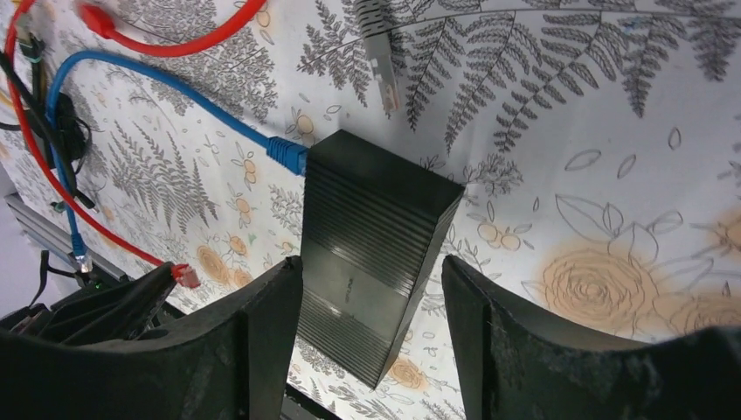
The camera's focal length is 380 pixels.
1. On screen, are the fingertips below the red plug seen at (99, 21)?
yes
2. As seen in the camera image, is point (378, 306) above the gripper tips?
no
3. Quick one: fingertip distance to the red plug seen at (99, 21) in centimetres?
23.0 cm
